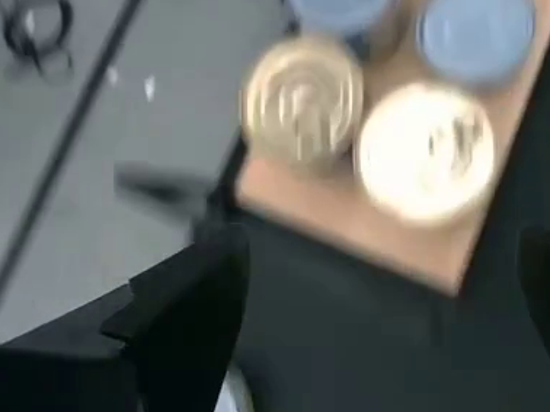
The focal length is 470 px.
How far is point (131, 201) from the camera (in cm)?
145.9
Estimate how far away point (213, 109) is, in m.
1.44
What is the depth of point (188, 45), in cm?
151.7
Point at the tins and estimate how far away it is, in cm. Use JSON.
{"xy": [429, 152], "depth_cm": 28.1}
